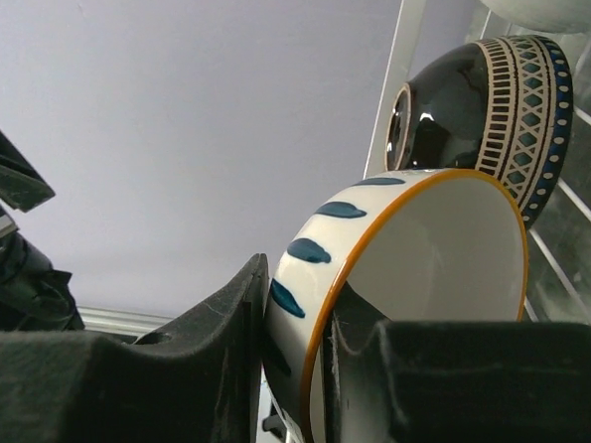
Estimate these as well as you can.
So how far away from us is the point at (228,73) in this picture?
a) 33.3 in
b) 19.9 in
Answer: b)
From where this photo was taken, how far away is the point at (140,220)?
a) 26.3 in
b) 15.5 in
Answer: a)
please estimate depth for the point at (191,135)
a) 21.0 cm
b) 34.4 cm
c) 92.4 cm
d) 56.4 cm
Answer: d)
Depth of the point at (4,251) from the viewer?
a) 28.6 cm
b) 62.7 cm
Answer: a)
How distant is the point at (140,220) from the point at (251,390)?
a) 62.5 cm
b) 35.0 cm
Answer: a)
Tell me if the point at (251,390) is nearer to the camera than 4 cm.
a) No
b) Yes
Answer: a)
